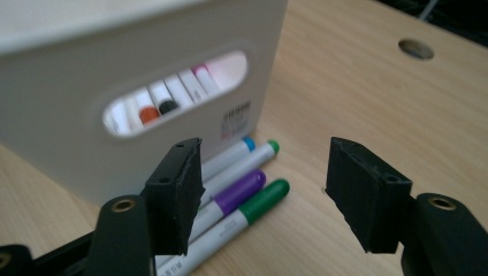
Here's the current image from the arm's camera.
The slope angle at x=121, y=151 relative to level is 87°.
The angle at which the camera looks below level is 55°.
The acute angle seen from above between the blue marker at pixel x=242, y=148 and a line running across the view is 37°.
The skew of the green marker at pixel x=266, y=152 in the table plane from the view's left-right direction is 39°.
